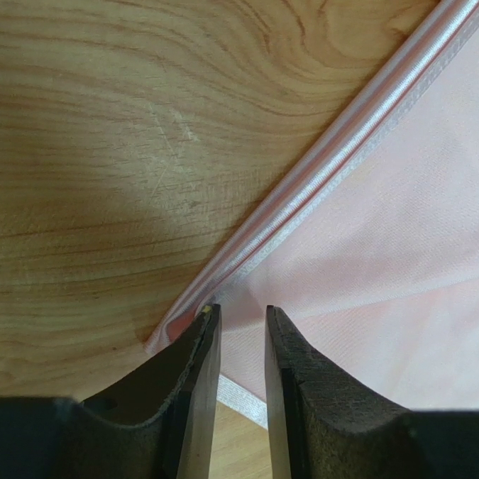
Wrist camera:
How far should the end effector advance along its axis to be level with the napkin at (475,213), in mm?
Around 63 mm
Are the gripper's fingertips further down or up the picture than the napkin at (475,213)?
Down
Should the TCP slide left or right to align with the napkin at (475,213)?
Right
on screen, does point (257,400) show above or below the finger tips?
Below
